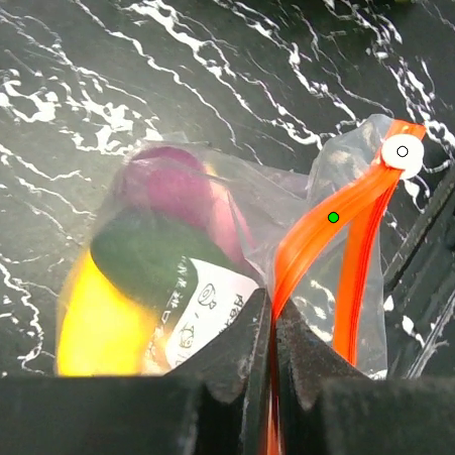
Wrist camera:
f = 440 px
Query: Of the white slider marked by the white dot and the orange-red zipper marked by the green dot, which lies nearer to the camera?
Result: That's the orange-red zipper.
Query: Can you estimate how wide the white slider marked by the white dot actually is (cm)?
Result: It measures about 1.7 centimetres.
